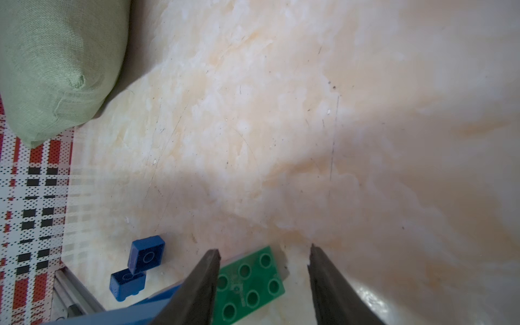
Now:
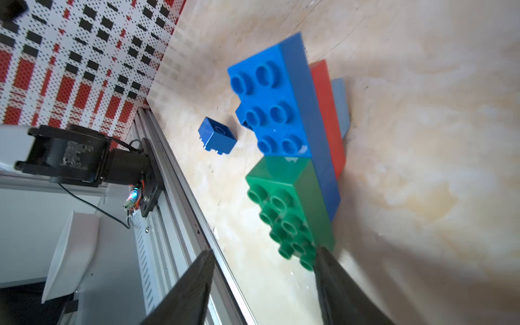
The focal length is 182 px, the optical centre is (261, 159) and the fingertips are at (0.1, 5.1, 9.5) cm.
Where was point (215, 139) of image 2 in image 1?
[123, 289]
